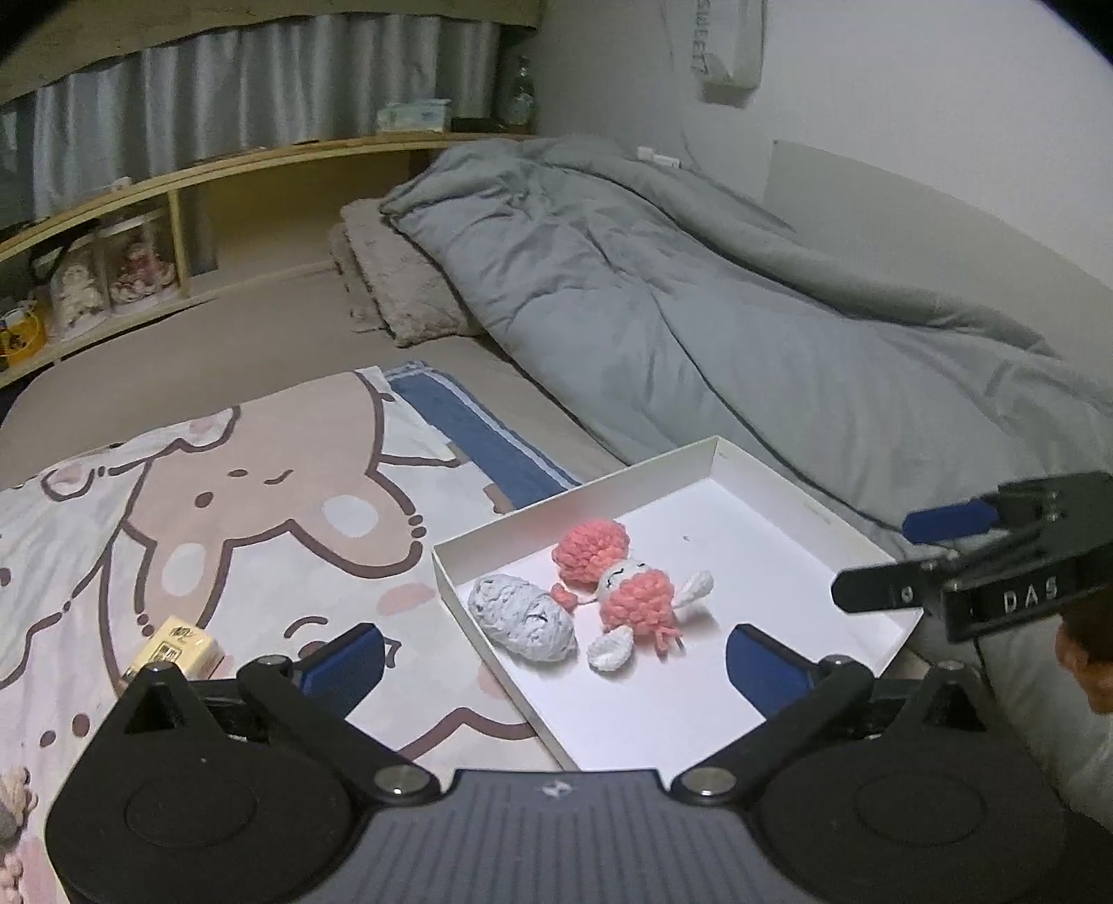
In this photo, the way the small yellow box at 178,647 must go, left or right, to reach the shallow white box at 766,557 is right.
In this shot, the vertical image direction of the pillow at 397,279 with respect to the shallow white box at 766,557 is up.
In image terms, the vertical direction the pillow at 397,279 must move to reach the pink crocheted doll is down.
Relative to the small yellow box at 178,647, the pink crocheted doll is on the right in the image.
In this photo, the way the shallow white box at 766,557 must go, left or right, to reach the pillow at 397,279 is left.
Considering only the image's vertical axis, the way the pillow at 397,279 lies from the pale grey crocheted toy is up.
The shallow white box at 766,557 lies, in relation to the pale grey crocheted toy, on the right side of it in the image.
